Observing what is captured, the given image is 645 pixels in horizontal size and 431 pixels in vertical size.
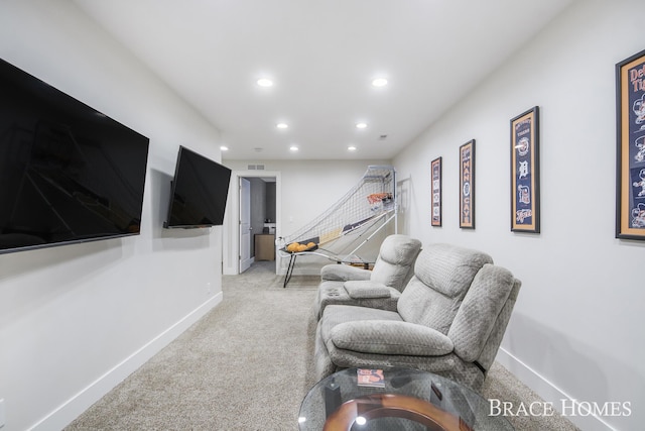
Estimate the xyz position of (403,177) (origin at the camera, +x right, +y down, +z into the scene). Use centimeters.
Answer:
(140, -66, 476)

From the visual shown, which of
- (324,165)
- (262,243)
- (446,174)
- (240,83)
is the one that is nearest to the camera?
(240,83)

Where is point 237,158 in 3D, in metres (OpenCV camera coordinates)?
(-1.69, -1.12, 5.46)

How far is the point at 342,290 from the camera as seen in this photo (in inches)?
98.8

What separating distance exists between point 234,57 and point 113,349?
2.22m

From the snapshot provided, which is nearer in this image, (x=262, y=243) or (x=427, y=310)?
(x=427, y=310)

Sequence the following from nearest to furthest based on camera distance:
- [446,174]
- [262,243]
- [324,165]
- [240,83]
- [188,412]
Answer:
[188,412], [240,83], [446,174], [324,165], [262,243]

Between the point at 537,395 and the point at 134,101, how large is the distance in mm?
3456

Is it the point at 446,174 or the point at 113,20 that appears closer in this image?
the point at 113,20

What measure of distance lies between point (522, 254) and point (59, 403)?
2.97 m

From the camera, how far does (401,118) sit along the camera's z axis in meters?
3.32

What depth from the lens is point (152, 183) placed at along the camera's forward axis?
230 cm

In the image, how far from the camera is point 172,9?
5.21 ft

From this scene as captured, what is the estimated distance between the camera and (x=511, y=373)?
2.01m

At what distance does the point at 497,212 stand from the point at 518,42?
1.19m

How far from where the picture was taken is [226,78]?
2346 millimetres

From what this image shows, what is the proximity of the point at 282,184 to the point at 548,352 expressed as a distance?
469cm

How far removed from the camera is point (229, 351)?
236cm

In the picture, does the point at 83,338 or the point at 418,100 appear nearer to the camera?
the point at 83,338

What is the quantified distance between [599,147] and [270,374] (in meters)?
2.41

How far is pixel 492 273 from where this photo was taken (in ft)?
4.45

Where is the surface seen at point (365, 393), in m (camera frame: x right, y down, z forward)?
(0.18, 0.74, 1.16)

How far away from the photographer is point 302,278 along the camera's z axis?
532cm
